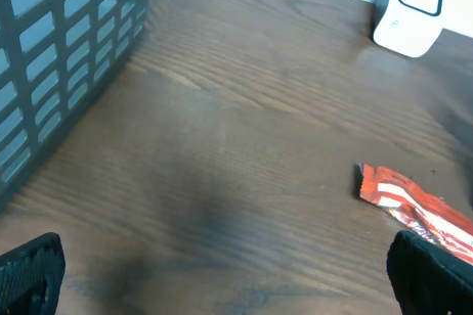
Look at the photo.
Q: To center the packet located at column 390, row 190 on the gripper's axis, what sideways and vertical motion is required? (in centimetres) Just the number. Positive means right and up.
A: (15.9, -12.3)
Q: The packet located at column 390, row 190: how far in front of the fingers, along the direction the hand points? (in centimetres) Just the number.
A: 19.6
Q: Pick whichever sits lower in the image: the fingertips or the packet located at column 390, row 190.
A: the fingertips
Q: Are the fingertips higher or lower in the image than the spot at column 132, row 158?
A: lower
